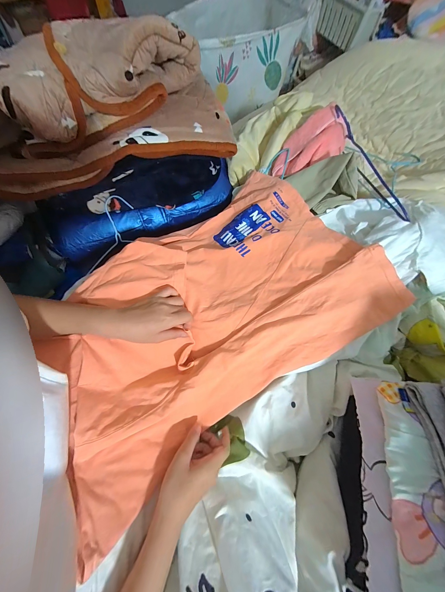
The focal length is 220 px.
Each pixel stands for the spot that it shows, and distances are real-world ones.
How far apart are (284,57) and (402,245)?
0.915 metres

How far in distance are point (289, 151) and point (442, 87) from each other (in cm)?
57.6

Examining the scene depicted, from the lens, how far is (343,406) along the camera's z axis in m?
0.406

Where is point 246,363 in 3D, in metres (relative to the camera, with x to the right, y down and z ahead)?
(0.041, 0.118, 0.401)

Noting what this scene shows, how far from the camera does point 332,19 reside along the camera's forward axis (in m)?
0.856

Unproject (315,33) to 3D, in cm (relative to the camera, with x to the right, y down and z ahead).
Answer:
(40.6, -115.8, 92.8)

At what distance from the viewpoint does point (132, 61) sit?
29.3 cm

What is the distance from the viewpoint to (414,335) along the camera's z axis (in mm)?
464

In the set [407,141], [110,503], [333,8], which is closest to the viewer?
[110,503]

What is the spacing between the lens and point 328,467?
1.258 feet

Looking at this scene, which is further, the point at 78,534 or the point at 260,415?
the point at 260,415

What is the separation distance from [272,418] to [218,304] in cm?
21.9

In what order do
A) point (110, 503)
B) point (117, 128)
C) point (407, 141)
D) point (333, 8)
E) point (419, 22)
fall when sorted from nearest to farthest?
point (110, 503) < point (117, 128) < point (407, 141) < point (419, 22) < point (333, 8)

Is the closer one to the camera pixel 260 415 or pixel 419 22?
pixel 260 415

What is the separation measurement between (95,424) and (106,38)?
0.577 metres

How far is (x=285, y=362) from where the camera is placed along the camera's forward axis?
400 millimetres

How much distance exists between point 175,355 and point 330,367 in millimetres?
288

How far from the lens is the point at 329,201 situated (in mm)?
472

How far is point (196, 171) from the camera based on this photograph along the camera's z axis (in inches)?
19.33

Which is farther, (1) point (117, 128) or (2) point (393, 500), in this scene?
(1) point (117, 128)

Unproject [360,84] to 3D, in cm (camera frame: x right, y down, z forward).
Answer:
(47.8, -73.8, 74.7)

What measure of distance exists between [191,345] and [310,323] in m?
0.214

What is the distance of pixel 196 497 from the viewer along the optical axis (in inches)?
12.46
